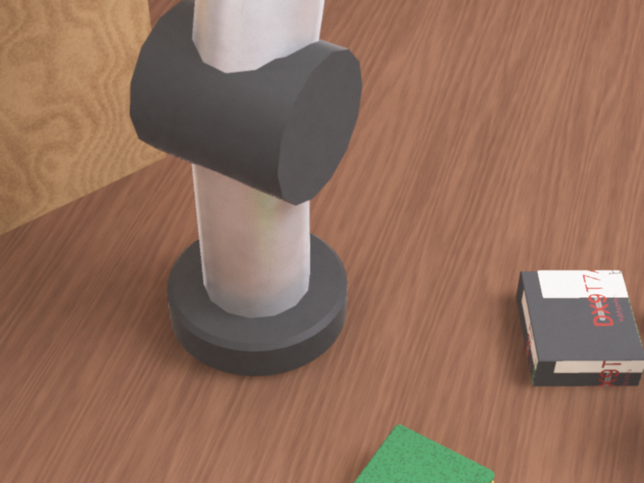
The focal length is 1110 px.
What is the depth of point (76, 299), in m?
0.848
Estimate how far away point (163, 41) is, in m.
0.675
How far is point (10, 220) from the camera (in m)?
0.897
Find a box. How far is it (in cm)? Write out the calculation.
Pixel: (579, 328)
Opposite edges: (521, 329), (636, 327)
Apparent size = √((636 − 521)² + (329 − 327)²) = 115 px
Physical size ≈ 8.1 cm
Depth = focal length × physical size ÷ apparent size = 1110 × 8.1 ÷ 115 = 78.2 cm
